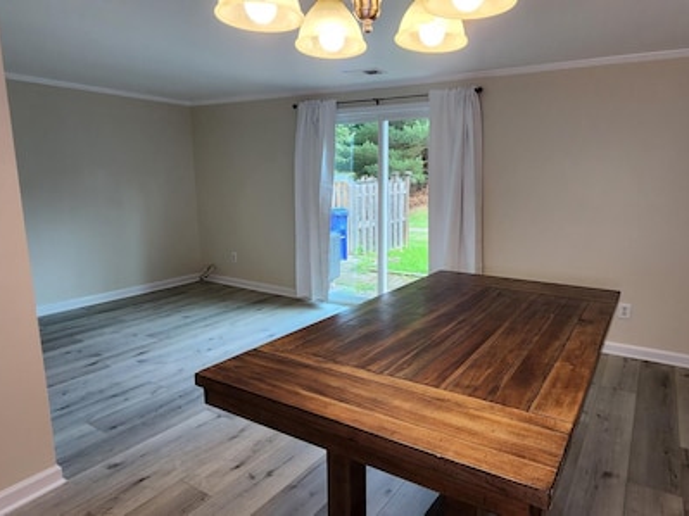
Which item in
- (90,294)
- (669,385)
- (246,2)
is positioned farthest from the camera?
(90,294)

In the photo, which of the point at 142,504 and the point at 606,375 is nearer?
the point at 142,504

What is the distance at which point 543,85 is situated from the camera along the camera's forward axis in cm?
317

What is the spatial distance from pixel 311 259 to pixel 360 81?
182 centimetres

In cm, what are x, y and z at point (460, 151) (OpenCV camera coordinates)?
(96, -88, 357)

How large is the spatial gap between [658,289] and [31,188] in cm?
532

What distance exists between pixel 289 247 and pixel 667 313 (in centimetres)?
363

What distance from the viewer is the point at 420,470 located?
0.90 meters

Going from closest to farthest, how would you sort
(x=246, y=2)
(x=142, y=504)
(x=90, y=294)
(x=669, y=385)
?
(x=246, y=2) → (x=142, y=504) → (x=669, y=385) → (x=90, y=294)

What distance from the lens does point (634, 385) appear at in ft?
8.76

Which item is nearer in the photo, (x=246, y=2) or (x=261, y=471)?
(x=246, y=2)

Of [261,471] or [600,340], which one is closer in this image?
[600,340]

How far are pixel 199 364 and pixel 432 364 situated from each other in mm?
2427

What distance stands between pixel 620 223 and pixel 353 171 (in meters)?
2.56

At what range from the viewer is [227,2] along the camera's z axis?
1.36 meters

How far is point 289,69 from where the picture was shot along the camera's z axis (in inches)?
143

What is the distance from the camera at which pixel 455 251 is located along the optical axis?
3691 mm

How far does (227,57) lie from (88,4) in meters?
1.03

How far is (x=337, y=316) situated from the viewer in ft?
5.86

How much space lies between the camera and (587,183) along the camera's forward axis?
10.1ft

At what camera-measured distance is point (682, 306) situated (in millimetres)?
2824

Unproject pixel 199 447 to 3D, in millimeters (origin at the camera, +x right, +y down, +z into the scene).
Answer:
(-701, 943, 2342)

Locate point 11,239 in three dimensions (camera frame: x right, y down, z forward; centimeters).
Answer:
(-127, -7, 193)
